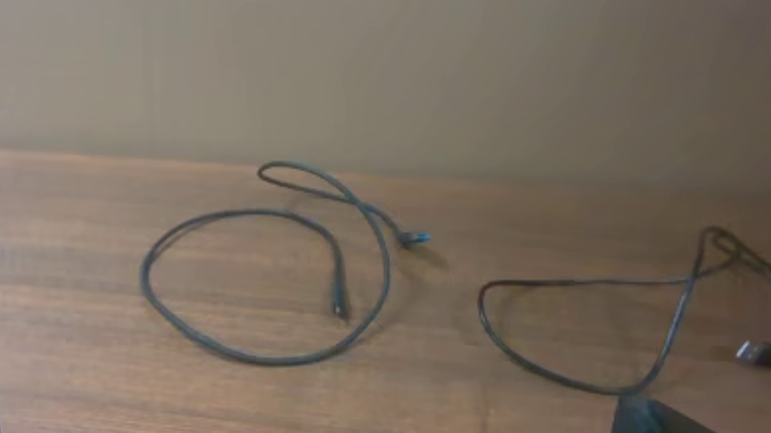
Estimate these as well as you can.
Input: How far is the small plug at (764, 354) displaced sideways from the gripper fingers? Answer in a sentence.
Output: For the fingers to line up with the small plug at (764, 354), the hand should shift 0.273 m to the right.
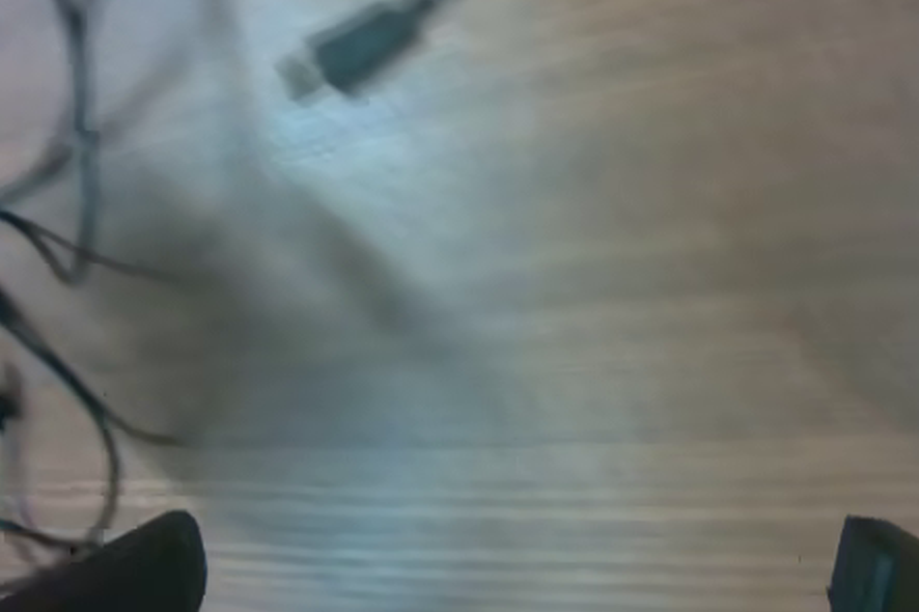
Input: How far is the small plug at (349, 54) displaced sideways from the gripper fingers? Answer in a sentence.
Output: For the fingers to line up with the small plug at (349, 54), the hand should shift 0.056 m to the left.
